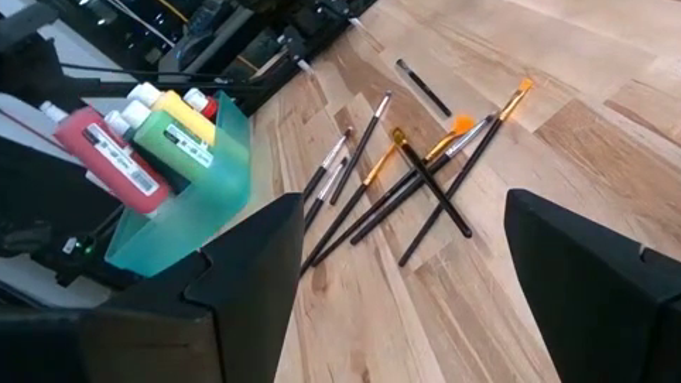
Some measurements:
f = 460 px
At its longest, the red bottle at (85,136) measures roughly 0.151 m.
